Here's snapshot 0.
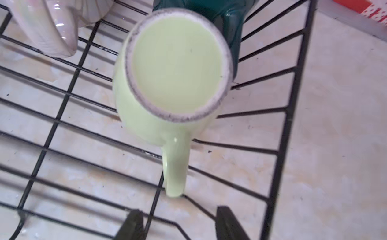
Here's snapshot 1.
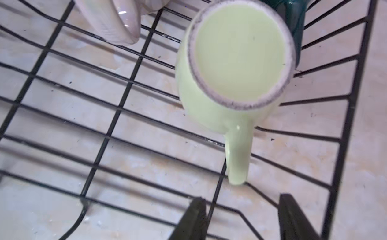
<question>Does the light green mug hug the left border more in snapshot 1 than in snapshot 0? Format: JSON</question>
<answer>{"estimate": "no"}</answer>
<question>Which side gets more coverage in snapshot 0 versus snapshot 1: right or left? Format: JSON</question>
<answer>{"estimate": "right"}</answer>
